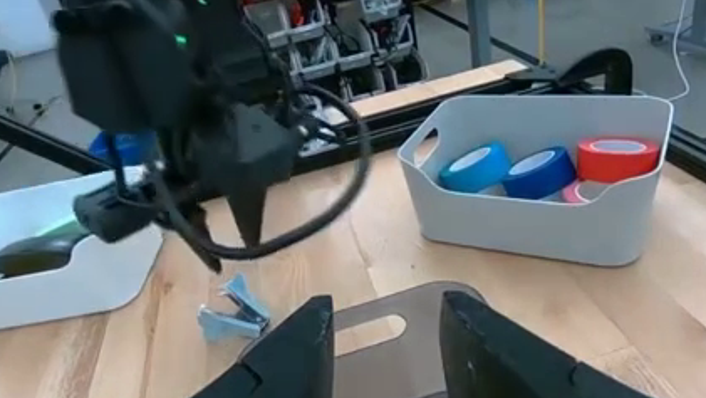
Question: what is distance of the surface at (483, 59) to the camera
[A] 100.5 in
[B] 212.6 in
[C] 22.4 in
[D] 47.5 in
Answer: A

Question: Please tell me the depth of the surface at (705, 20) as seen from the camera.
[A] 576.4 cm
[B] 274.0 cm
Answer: B

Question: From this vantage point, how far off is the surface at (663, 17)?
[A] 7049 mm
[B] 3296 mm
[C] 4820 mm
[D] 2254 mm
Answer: B

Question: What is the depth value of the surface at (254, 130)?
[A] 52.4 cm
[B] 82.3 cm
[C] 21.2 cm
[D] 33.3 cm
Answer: D

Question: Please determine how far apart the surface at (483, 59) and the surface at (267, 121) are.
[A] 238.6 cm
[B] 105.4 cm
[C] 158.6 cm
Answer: A

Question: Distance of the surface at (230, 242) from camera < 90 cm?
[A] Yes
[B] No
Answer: A

